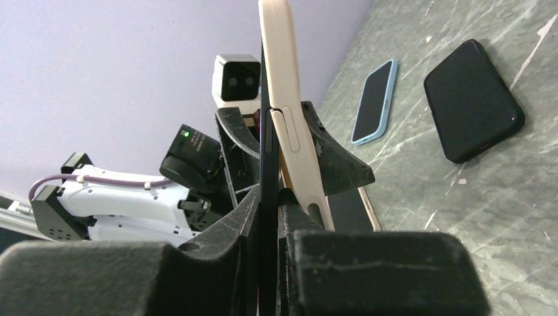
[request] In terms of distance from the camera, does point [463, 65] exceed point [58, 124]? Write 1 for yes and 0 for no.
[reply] 0
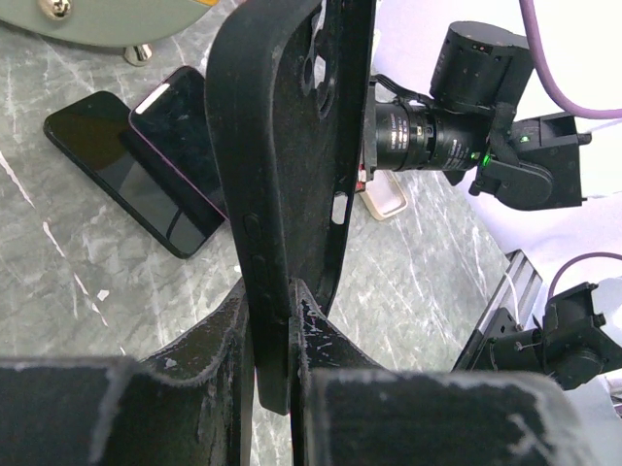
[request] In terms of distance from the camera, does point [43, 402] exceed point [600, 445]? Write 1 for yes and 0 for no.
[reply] 0
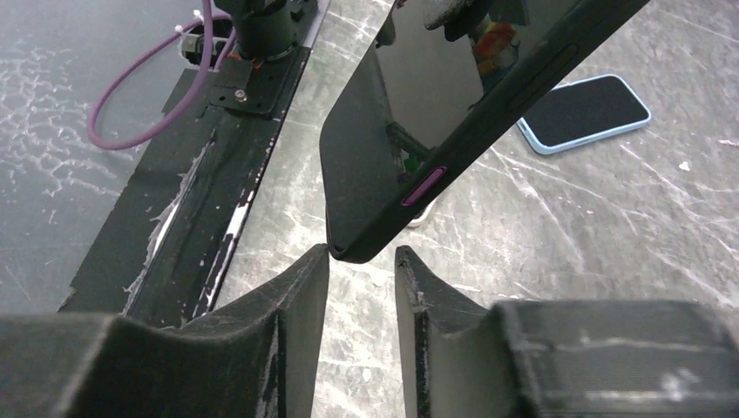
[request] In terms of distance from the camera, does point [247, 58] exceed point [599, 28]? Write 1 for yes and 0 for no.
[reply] 1
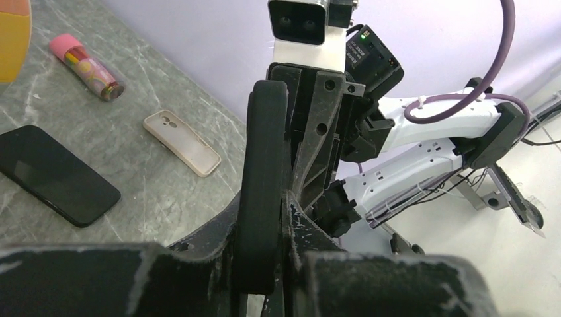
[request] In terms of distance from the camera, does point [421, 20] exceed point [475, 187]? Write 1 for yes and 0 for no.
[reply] 0
